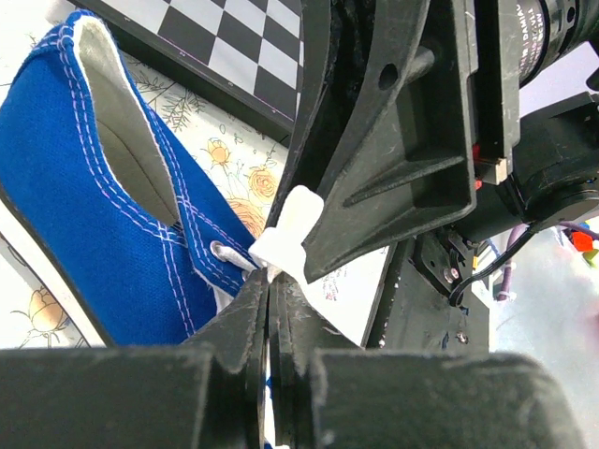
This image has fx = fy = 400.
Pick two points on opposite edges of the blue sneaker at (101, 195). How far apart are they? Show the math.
Physical size ≈ 7.4 cm
Opposite edges: (20, 252), (179, 141)
Size in the image = sqrt((179 - 20)^2 + (252 - 141)^2) = 194 px
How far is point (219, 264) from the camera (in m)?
0.148
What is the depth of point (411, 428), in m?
0.029
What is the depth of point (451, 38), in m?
0.128
